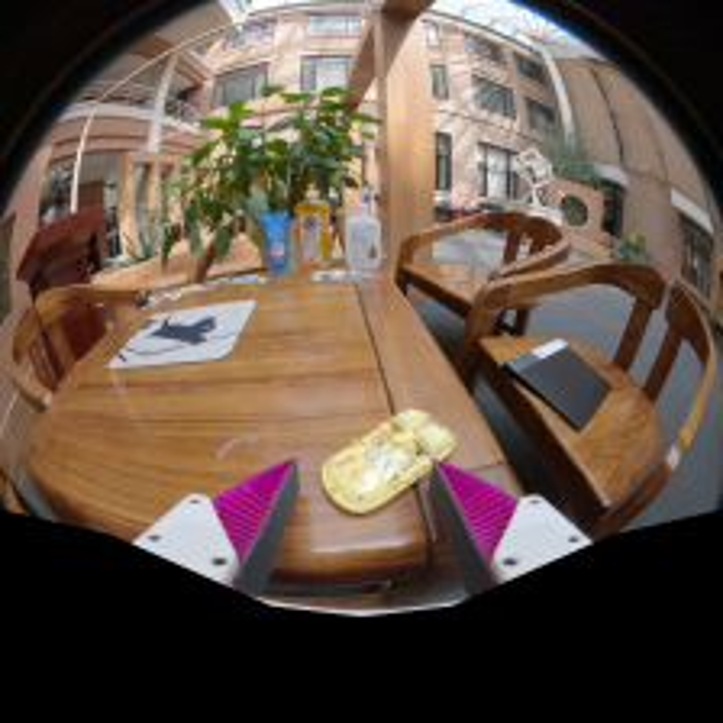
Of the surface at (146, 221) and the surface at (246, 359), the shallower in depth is the surface at (246, 359).
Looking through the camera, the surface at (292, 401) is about 278 mm away.
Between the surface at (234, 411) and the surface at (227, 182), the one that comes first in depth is the surface at (234, 411).
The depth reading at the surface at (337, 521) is 172 mm.
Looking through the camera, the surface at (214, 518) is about 85 mm away.
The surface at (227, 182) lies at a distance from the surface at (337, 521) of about 1200 mm.
